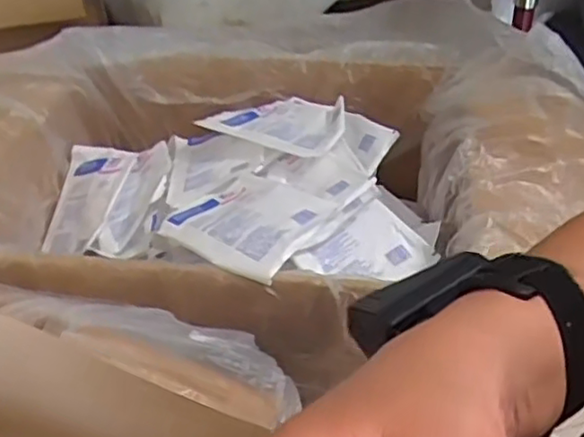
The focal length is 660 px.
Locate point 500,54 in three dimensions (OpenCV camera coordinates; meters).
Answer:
(0.240, -0.189, 0.745)

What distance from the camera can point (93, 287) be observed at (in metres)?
0.665

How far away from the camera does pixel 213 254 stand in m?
0.648

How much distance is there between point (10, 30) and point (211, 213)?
1.258m

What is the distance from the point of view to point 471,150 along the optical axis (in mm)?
732

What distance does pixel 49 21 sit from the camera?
1.667 meters

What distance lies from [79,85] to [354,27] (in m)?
0.411

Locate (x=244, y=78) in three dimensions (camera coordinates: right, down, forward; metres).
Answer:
(-0.072, -0.212, 0.993)

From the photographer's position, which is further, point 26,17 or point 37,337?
point 26,17

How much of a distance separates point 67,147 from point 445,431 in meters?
0.867

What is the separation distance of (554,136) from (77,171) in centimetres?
62.7

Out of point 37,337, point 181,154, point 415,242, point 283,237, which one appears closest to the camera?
point 37,337

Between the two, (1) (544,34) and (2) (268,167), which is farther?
(2) (268,167)

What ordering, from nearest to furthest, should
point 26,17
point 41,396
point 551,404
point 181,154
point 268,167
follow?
1. point 551,404
2. point 41,396
3. point 268,167
4. point 181,154
5. point 26,17

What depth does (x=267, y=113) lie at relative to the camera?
35.13 inches

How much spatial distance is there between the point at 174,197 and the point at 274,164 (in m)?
0.129

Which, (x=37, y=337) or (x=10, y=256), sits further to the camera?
(x=10, y=256)

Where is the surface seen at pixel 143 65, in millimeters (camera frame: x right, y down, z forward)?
(-210, -217, 940)

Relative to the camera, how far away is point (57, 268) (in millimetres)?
659

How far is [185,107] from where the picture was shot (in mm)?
1010

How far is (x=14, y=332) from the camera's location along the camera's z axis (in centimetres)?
37.2

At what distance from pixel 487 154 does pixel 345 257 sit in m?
0.195

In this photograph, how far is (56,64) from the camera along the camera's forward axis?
3.019 feet
